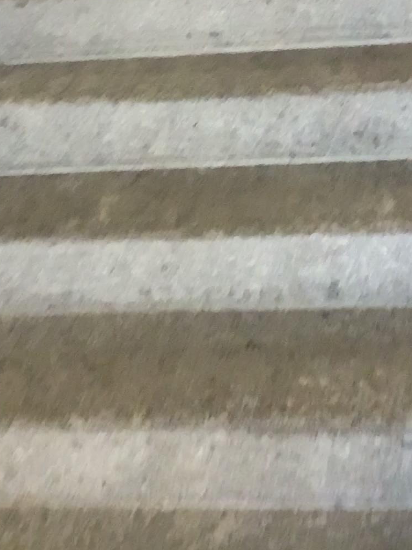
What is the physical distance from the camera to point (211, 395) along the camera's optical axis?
4.30ft

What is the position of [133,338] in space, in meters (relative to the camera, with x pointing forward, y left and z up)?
(1.46, 0.12, -0.10)

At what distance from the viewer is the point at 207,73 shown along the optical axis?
176cm

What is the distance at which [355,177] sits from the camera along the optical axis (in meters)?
1.59

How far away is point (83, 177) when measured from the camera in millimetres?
1676

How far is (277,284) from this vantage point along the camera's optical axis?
150 centimetres

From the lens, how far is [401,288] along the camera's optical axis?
1478mm

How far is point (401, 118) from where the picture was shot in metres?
1.65

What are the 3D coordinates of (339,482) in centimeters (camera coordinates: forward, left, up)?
(133, -19, -30)

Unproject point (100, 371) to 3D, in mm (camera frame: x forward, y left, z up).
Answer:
(1384, 164, -147)

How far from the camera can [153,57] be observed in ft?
6.22

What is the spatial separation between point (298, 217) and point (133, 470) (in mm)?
494

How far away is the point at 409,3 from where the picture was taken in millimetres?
1851
